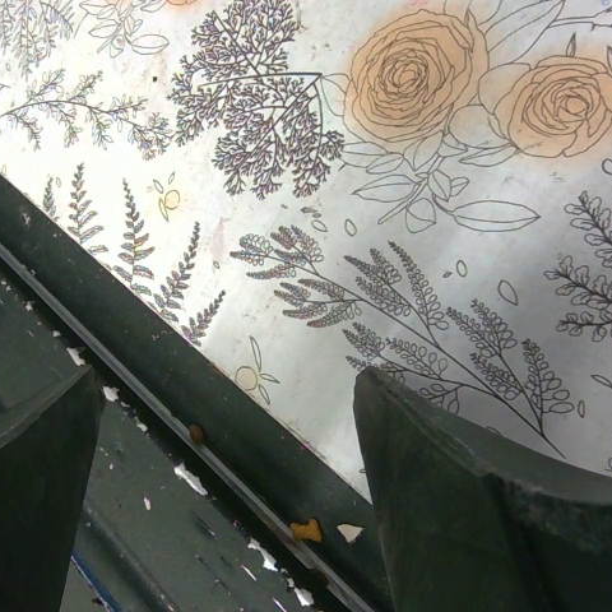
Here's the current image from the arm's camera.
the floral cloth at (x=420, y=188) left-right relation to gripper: right
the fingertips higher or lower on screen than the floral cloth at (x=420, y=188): lower
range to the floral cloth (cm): 15.5
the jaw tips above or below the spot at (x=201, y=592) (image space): above
